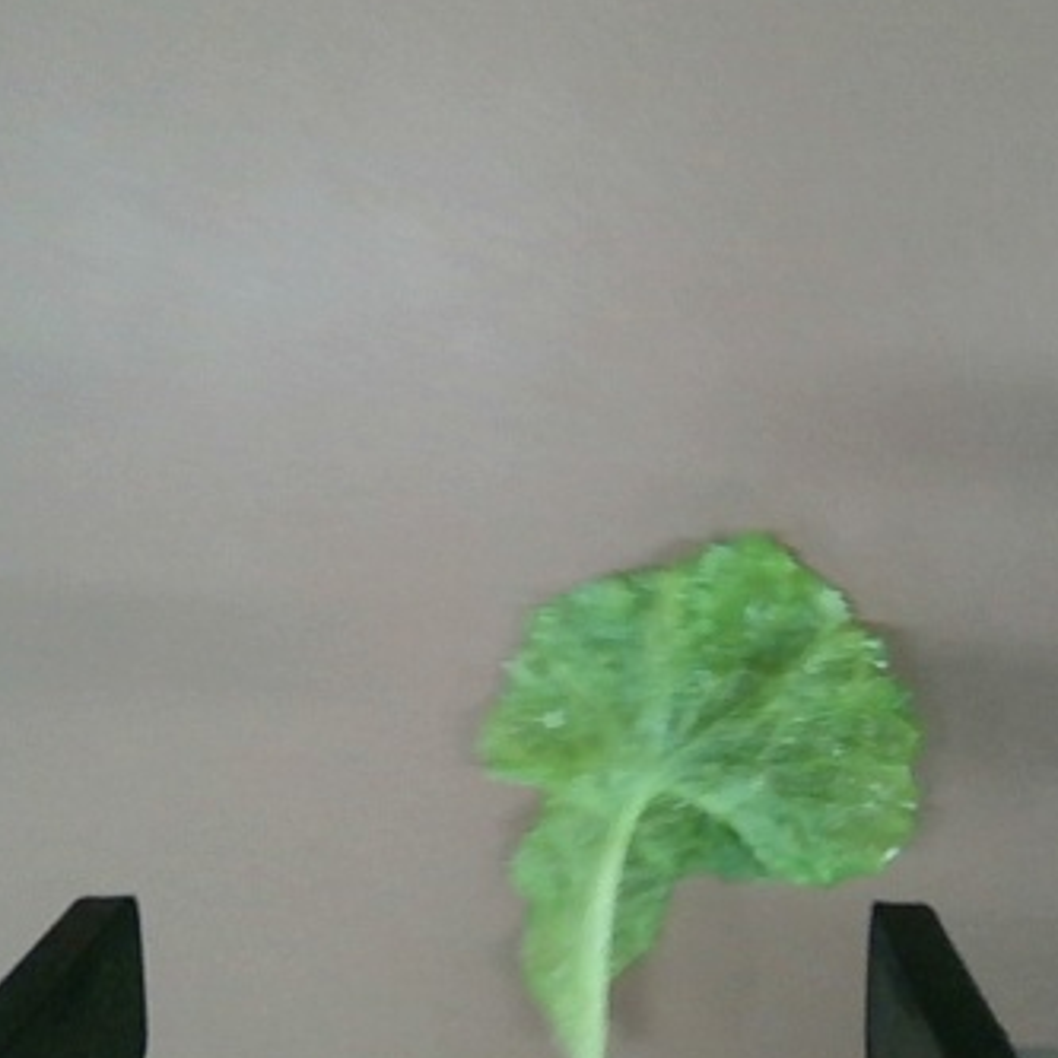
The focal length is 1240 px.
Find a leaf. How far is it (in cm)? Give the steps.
Location: (710, 751)
Edge pixels: (513, 885), (864, 623)
Apparent size = √((864 − 513)² + (885 − 623)²) = 438 px
Actual size ≈ 14.1 cm
Distance from the camera = focal length × actual size / apparent size = 1240 × 14.1 / 438 = 39.9 cm
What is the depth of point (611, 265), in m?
0.367
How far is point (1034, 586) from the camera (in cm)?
36.7
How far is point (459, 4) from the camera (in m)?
0.361
